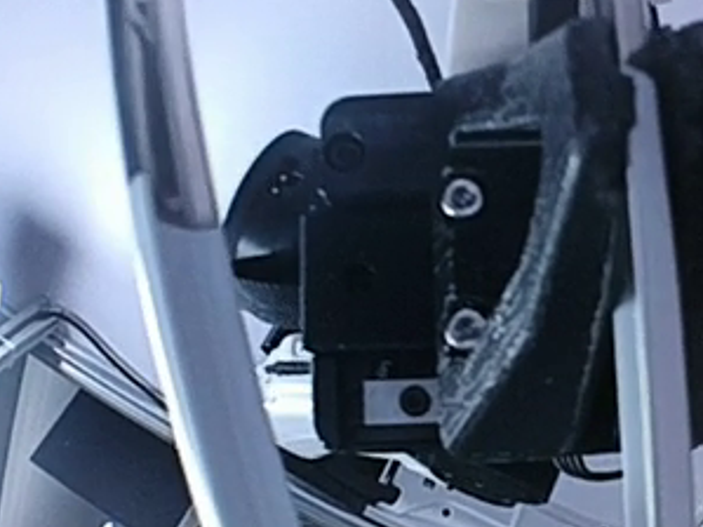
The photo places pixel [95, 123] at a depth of 0.768 m.
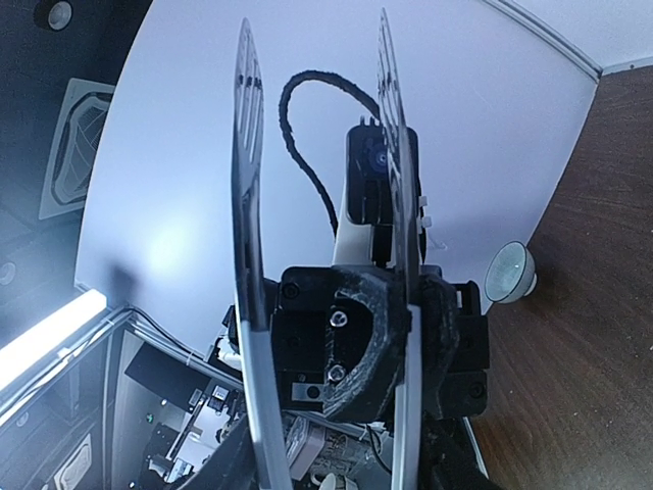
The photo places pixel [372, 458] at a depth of 0.770 m.
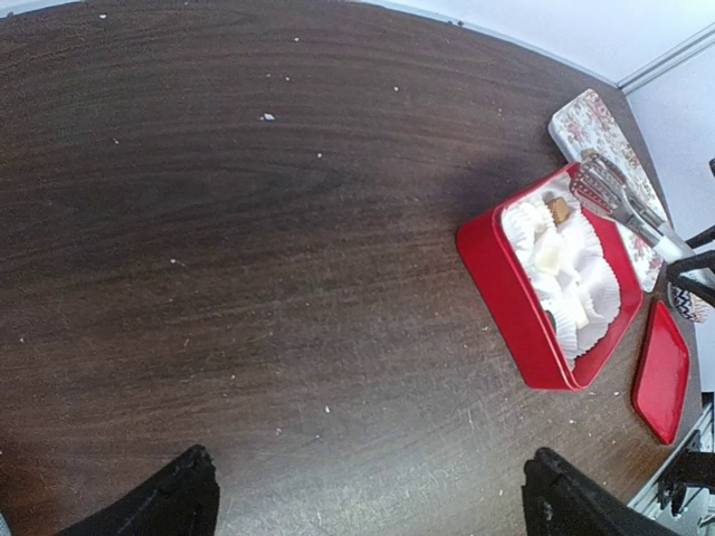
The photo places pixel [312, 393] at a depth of 0.260 m.
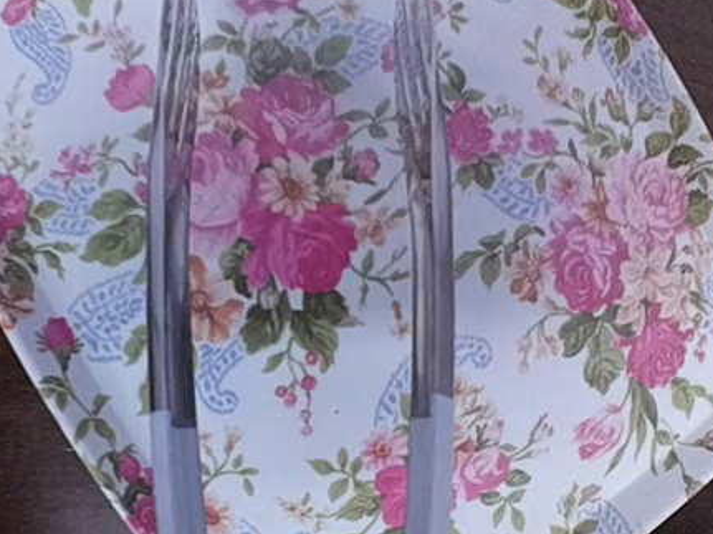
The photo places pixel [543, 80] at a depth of 0.163 m.
